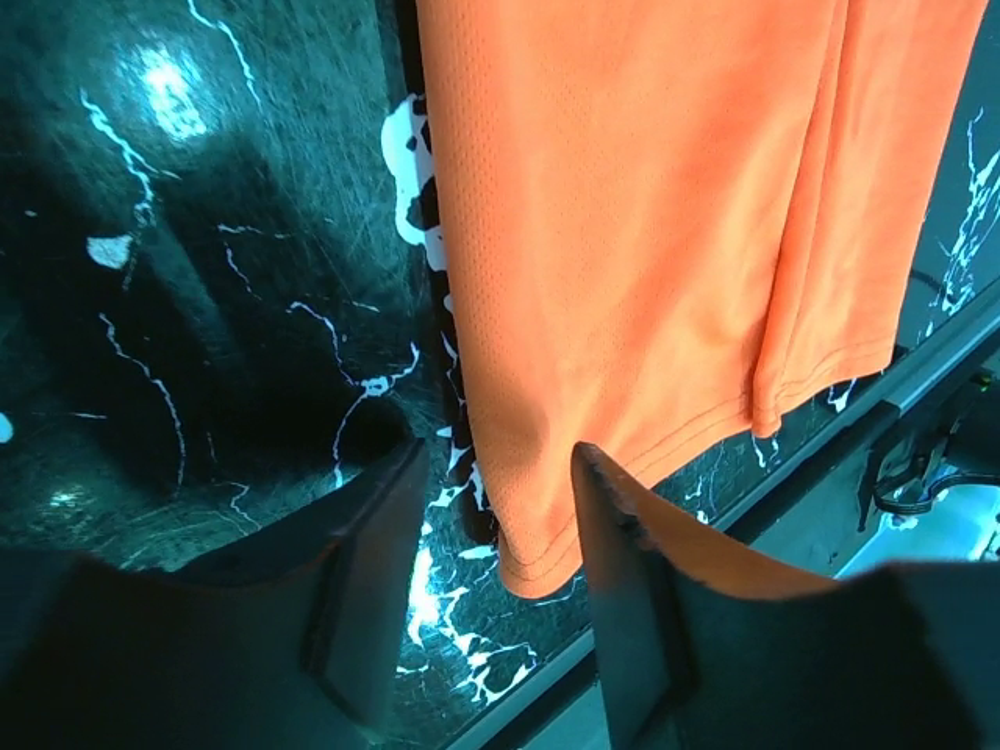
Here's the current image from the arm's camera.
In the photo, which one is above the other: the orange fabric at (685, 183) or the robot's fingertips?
The orange fabric at (685, 183).
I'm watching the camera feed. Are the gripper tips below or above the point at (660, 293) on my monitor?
Below.
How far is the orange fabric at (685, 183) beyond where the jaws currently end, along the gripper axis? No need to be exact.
7 cm.
